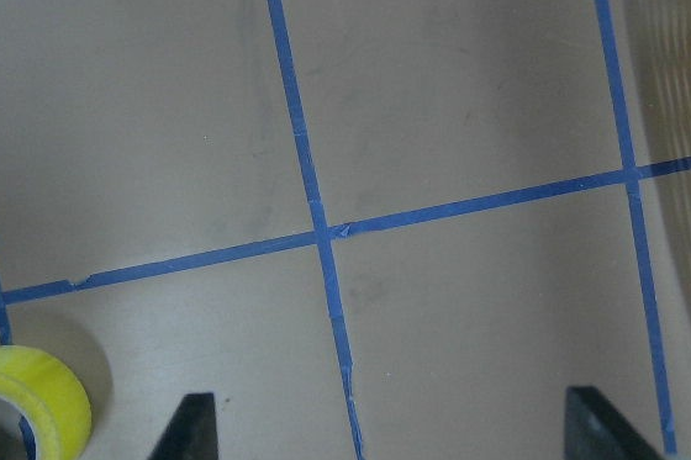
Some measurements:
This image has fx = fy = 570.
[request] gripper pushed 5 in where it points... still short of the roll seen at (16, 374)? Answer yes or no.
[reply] Yes
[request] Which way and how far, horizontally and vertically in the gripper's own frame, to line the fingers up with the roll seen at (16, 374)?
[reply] Left: 23.6 cm, down: 9.0 cm
